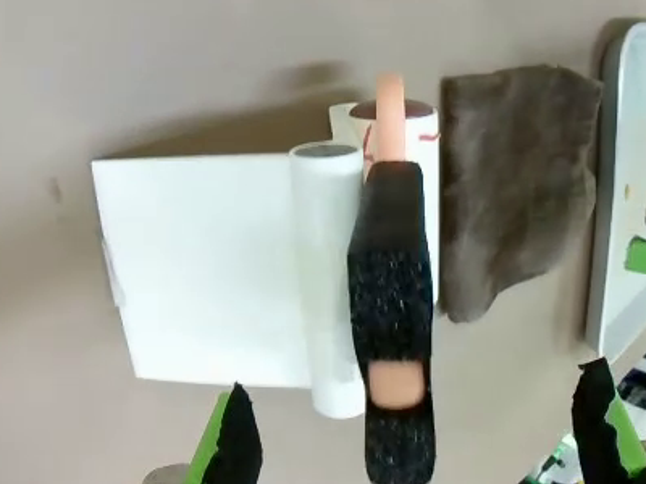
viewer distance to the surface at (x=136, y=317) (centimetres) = 24.9
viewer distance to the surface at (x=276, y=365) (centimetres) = 24.5
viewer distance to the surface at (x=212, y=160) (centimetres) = 21.7
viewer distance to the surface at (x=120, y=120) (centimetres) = 23.1
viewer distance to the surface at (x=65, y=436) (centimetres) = 24.8
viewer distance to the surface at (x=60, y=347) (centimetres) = 23.8
